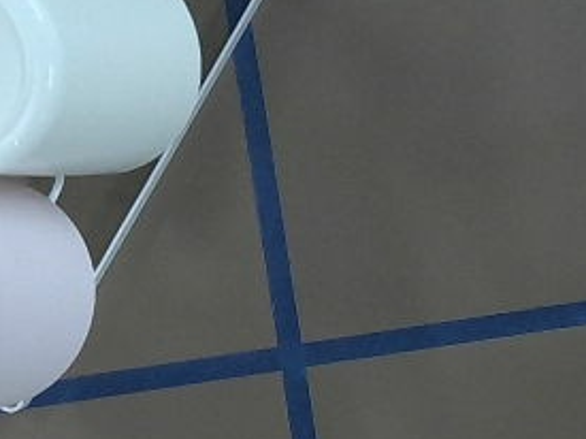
Of the spot at (218, 120) and the spot at (82, 60), which lies nearer to the camera?
Answer:
spot at (82, 60)
What's the distance from my viewpoint to the spot at (284, 82) in millimeters? Just the number.
Answer:
416
depth from camera for the spot at (186, 216)
(in millimeters) Just the number.
Answer:
407
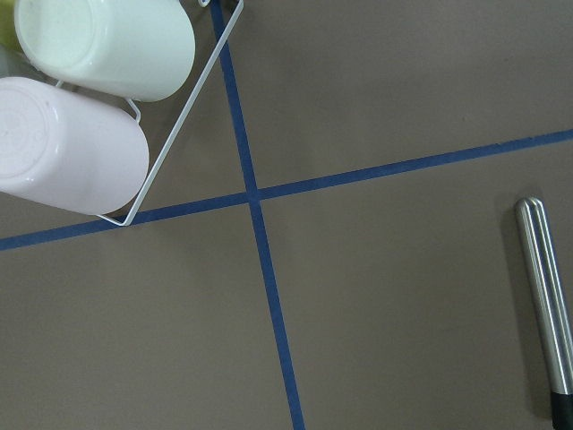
What's the distance from my viewpoint to the spot at (153, 204) in millimeters? Just the number.
Answer:
363
depth from camera for the spot at (320, 163)
(in millimeters) Just the number.
Answer:
374
